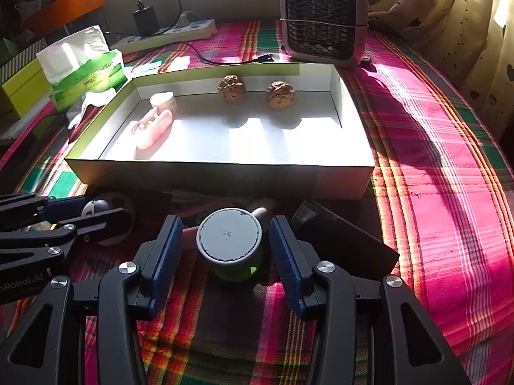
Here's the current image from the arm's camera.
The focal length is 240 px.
Estimate the grey lid at (229, 241)'s real width, not how big it looks in the image.
That'd be about 1.3 in.
How far is the green tissue pack at (82, 64) from where the picture was taken?
It's about 13.2 in away.
How far from the camera would you say the power strip at (171, 33) is?
It's roughly 17.8 in from the lens.
Order the small heater at (323, 18) and the grey lid at (229, 241) by distance to the camera: which is closest?
It looks like the grey lid is nearer.
